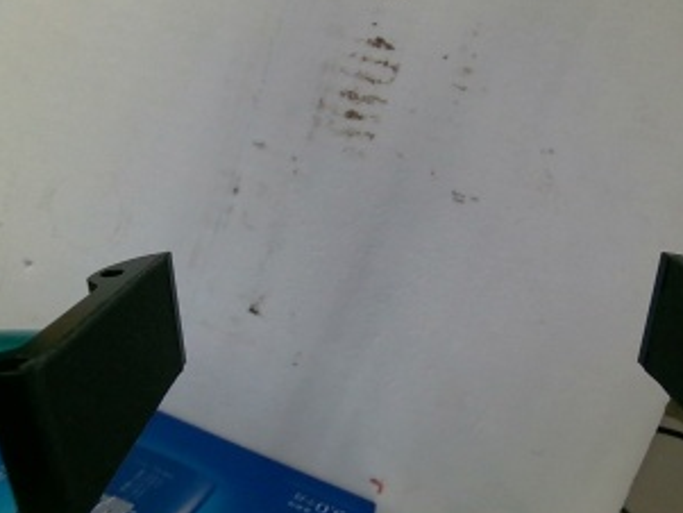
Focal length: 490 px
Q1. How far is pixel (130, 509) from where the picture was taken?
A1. Roughly 24.4 cm from the viewpoint.

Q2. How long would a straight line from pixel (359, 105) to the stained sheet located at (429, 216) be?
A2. It's about 8.0 cm.

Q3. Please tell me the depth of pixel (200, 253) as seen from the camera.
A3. Around 31.8 cm.

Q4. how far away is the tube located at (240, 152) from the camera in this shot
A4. I don't see the tube anywhere in the frame.

